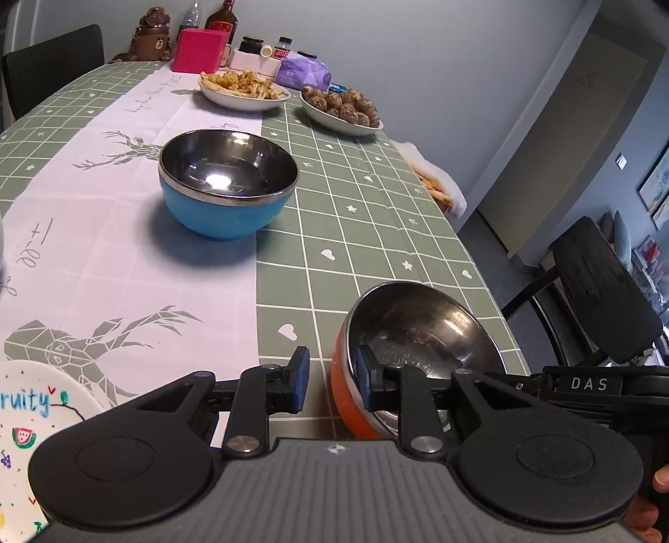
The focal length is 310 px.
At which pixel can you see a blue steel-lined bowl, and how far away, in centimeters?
(228, 184), 28.7 centimeters

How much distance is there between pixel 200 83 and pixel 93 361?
511 millimetres

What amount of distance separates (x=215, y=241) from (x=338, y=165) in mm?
280

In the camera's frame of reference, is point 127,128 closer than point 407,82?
Yes

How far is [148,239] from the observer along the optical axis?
24.8cm

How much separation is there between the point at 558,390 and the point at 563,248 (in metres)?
0.824

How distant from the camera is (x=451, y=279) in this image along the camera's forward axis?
38.0 cm

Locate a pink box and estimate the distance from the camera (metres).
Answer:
(199,50), 0.573 metres

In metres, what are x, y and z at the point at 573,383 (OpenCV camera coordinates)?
(0.123, 0.054, 0.119)

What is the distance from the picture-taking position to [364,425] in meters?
0.151

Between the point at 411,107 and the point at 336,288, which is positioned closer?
the point at 336,288

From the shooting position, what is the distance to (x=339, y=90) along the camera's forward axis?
34.87 inches

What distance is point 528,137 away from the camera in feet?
7.030

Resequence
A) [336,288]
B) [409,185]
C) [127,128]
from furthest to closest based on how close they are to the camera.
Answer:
1. [409,185]
2. [127,128]
3. [336,288]

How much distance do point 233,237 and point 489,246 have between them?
8.015 ft

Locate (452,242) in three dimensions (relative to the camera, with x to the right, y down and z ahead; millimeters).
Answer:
(176, -54, 443)

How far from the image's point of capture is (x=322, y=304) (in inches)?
10.92

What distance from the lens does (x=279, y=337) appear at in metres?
0.237

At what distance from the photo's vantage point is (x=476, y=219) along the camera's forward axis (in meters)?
2.557
